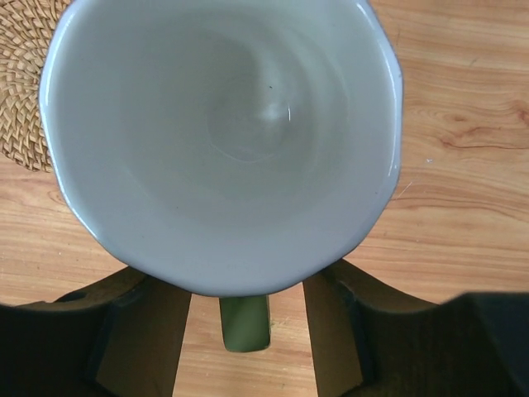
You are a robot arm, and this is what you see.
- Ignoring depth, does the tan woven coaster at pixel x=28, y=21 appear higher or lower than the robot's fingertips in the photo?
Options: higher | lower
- higher
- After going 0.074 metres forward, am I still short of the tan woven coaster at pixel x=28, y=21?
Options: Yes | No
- Yes
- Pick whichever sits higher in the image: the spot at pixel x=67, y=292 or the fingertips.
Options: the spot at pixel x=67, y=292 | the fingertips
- the fingertips
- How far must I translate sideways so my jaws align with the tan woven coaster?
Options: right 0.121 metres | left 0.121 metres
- left 0.121 metres
